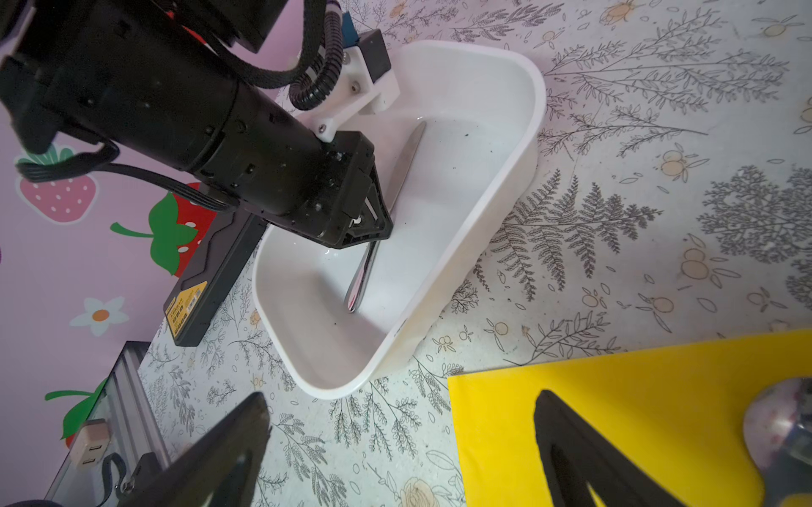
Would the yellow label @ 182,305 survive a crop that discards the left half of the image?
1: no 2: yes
1

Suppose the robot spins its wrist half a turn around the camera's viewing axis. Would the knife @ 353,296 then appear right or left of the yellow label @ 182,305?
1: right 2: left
2

